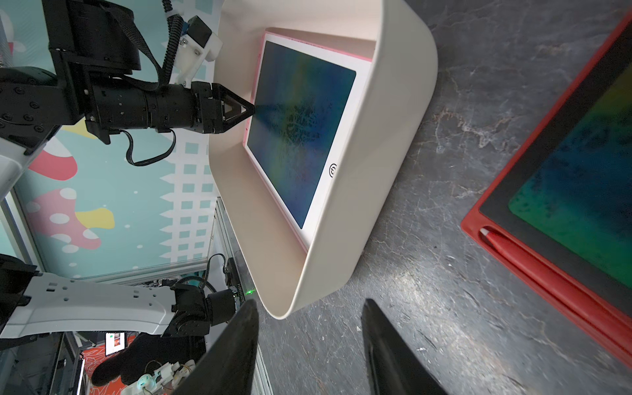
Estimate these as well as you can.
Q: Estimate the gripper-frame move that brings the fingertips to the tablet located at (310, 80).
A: Left 0.1 inches, then up 3.2 inches, then forward 8.9 inches
